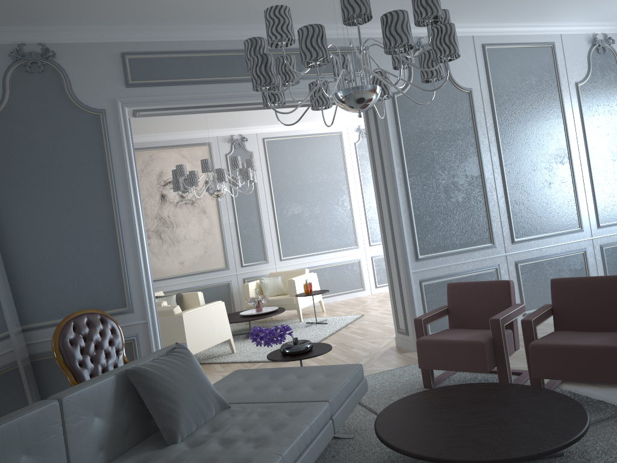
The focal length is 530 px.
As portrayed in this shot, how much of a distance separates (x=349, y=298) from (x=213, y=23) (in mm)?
5190

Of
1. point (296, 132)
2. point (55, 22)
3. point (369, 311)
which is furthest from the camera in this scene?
point (296, 132)

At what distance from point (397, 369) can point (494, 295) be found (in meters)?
0.95

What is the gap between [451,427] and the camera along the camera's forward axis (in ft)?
7.27

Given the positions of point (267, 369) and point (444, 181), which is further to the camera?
point (444, 181)

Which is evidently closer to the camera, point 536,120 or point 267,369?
point 267,369

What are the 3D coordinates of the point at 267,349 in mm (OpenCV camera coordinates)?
(-413, 1273, 5351)

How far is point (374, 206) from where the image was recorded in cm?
846

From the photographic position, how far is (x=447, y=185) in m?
4.65

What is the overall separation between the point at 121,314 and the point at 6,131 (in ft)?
4.74

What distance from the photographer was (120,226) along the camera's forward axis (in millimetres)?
3741

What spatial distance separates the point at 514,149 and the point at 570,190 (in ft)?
2.40

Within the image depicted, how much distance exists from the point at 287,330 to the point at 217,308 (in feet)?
7.13

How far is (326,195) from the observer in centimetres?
820

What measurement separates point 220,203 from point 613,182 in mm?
4890

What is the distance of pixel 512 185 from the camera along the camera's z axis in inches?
192

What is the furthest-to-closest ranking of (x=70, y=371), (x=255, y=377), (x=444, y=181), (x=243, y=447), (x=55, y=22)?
(x=444, y=181) > (x=55, y=22) > (x=70, y=371) > (x=255, y=377) > (x=243, y=447)

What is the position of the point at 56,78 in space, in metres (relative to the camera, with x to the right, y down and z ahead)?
(-1.73, -0.99, 3.67)

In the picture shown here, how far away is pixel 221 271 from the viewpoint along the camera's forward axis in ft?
24.9

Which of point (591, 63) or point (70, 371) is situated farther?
point (591, 63)

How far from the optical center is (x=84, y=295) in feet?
12.0

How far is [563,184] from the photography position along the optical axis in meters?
5.07

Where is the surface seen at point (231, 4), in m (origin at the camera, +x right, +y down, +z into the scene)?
(-0.53, -1.50, 3.68)
